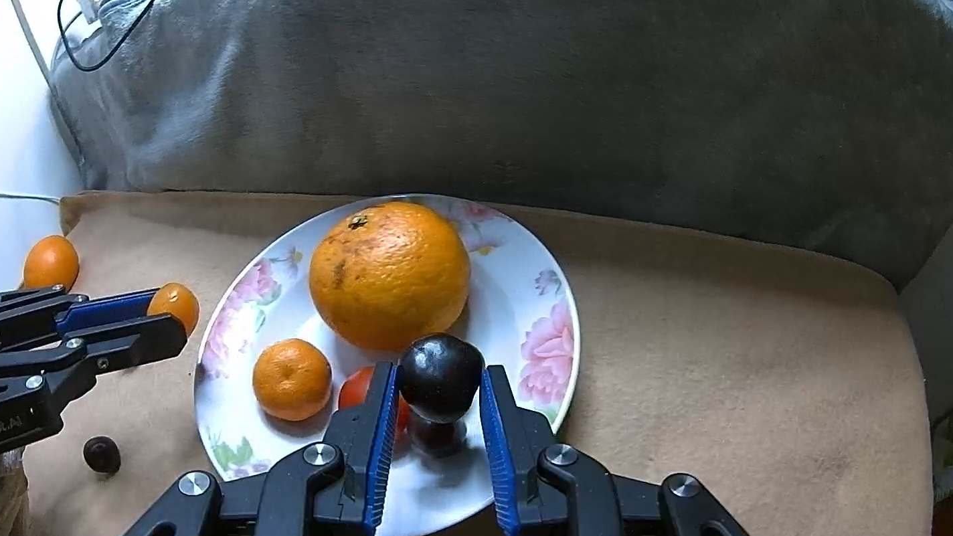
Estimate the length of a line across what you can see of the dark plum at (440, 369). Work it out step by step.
Physical size ≈ 2.6 cm
Edges: (419, 415), (456, 337)
Apparent size = √((456 − 419)² + (415 − 337)²) = 86 px
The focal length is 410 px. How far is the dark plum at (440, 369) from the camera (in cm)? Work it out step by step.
Distance = focal length × physical size ÷ apparent size = 410 × 2.6 ÷ 86 = 12.4 cm
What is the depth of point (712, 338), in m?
0.160
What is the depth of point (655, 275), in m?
0.185
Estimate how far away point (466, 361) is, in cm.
11.9
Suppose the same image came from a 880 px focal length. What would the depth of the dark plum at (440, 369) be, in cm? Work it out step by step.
Distance = focal length × physical size ÷ apparent size = 880 × 2.6 ÷ 86 = 26.6 cm
